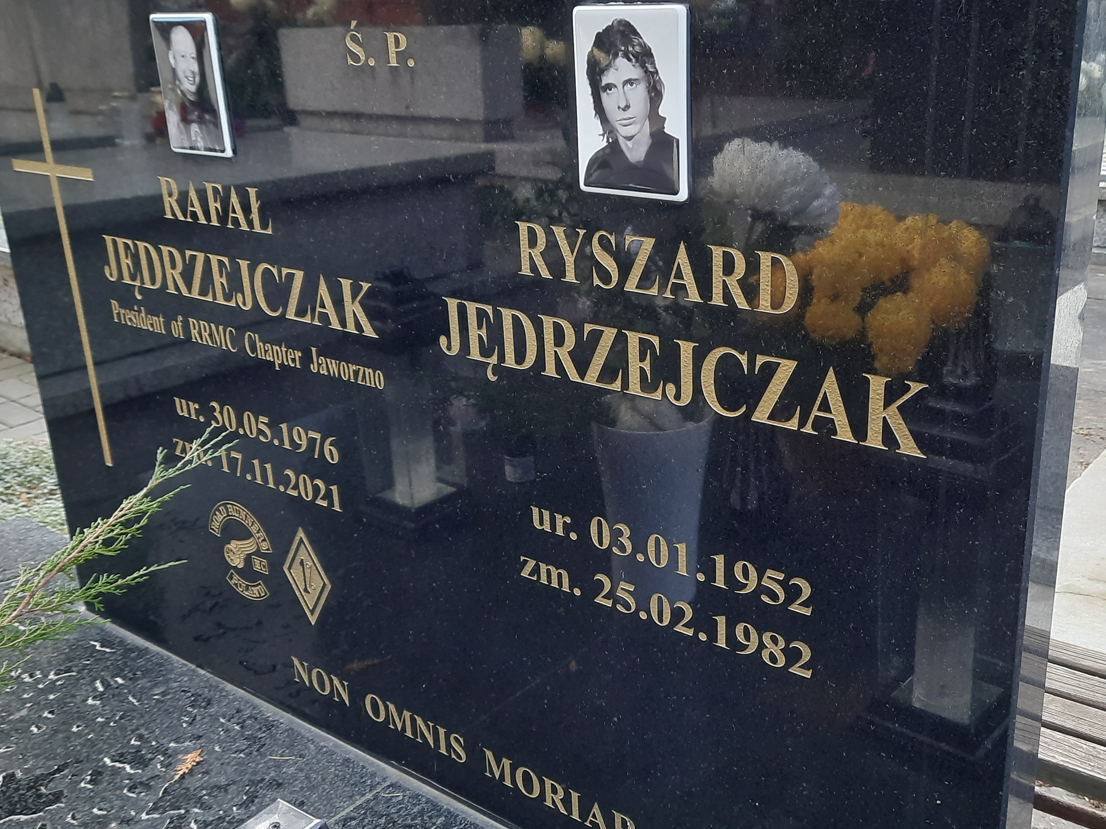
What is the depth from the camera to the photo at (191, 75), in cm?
103.1
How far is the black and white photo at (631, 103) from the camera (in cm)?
75.3
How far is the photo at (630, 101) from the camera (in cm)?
75.3
